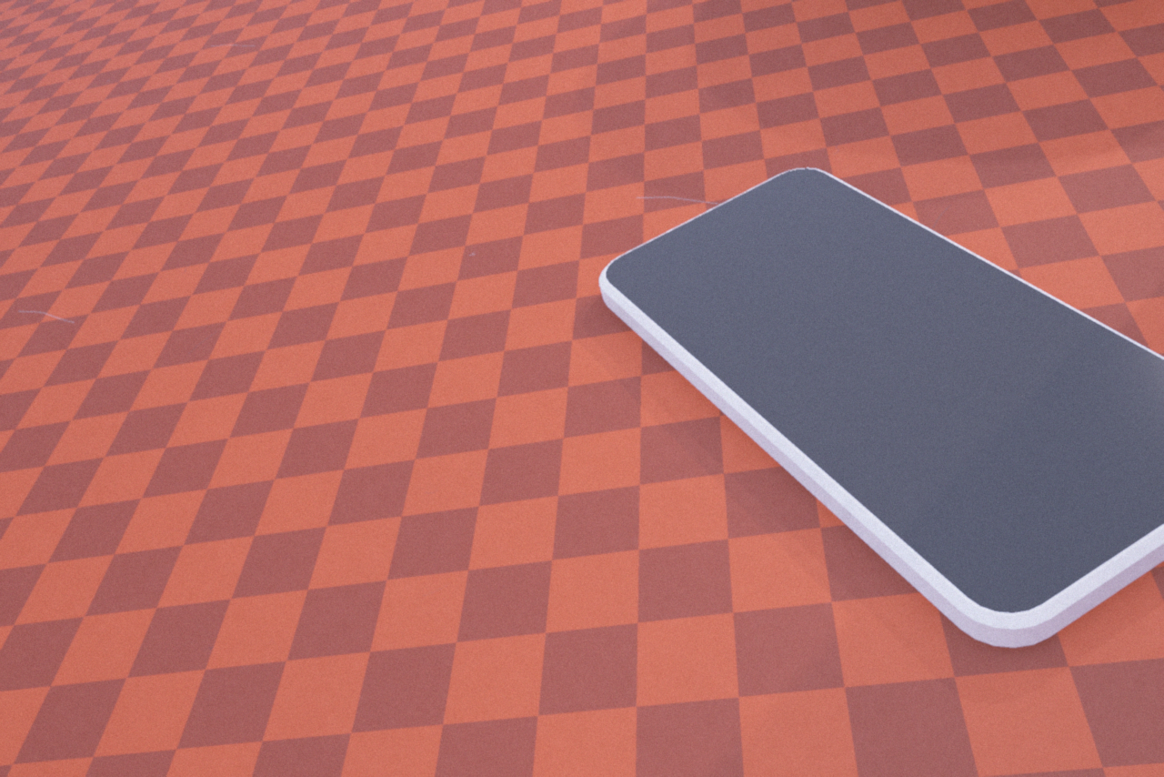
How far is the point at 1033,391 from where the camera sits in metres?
0.21

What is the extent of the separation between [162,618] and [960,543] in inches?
6.47

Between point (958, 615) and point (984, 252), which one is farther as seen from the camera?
point (984, 252)

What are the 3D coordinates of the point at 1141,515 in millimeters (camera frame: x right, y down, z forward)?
(95, 22, 186)

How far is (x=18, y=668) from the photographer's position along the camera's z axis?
0.23 m

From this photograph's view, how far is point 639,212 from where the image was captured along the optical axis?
0.31 meters

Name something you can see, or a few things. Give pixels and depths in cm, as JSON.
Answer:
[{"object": "phone", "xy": [917, 397], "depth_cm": 22.0}]

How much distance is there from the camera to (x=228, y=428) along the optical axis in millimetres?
282

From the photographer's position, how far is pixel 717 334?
0.820 ft

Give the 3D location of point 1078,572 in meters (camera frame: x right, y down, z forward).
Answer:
(0.082, 0.030, 0.180)

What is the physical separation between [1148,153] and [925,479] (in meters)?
0.13

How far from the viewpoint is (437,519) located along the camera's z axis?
0.782 ft

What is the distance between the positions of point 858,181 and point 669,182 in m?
0.06

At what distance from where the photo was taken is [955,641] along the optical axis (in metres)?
0.19

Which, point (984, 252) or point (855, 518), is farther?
point (984, 252)

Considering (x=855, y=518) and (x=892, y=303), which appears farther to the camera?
(x=892, y=303)

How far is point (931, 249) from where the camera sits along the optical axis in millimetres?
255

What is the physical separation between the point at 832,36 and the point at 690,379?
176 millimetres
